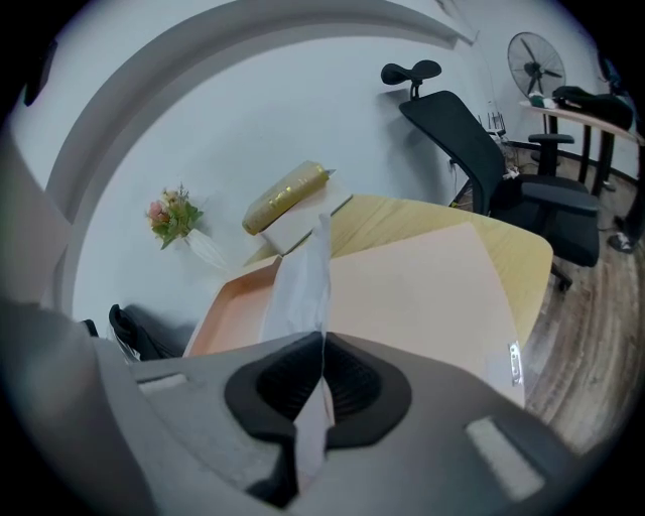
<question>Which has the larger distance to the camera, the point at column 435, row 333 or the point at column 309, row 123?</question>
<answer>point at column 309, row 123</answer>
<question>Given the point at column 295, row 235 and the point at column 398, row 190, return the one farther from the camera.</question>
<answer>point at column 398, row 190</answer>
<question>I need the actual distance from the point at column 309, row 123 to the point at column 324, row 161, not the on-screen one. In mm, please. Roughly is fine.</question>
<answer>153</answer>
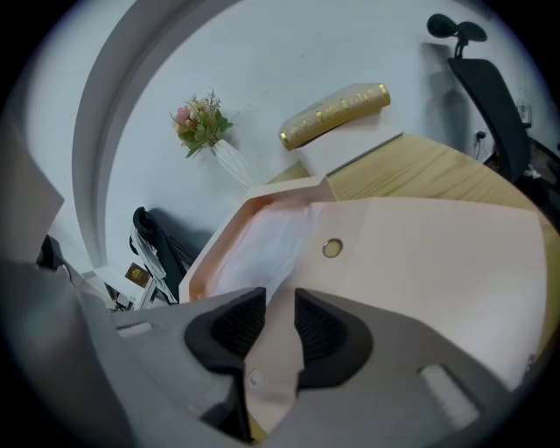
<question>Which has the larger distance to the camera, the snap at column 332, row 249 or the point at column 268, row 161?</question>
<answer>point at column 268, row 161</answer>
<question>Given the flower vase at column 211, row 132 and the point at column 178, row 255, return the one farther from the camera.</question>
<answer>point at column 178, row 255</answer>
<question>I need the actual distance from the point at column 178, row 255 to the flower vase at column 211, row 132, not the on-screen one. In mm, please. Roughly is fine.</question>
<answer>459</answer>
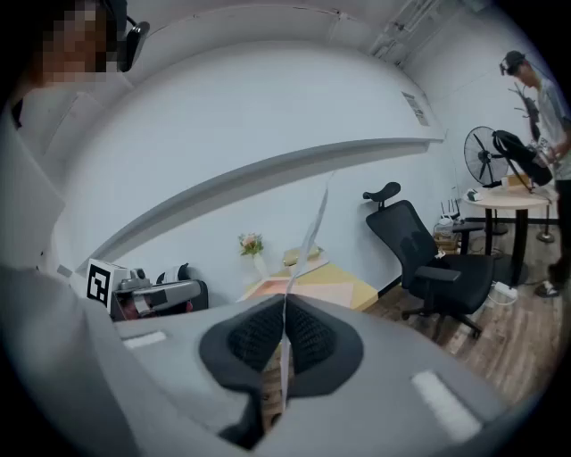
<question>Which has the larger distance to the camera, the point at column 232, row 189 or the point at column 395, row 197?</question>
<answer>point at column 395, row 197</answer>
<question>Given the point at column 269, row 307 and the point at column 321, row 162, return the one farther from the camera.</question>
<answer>point at column 321, row 162</answer>
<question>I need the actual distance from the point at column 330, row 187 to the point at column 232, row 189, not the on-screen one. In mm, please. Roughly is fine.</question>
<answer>762</answer>
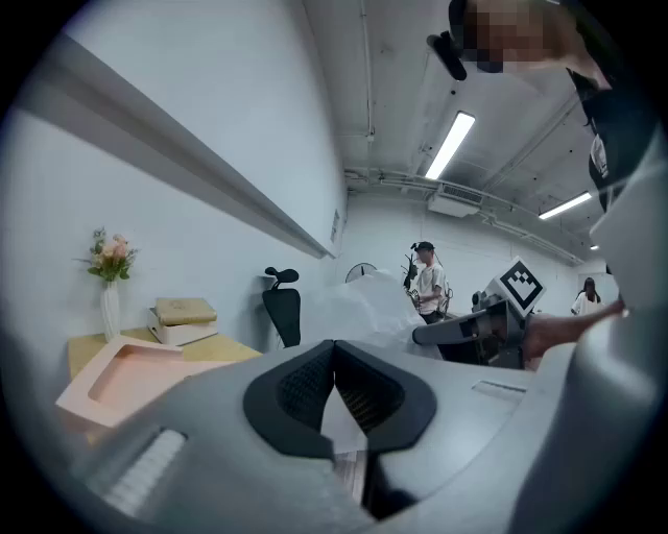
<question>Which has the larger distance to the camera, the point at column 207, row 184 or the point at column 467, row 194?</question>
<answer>point at column 467, row 194</answer>
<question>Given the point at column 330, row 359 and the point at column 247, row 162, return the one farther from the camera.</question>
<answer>point at column 247, row 162</answer>
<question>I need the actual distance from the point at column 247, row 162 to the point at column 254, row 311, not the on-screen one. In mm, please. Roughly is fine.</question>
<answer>1070</answer>
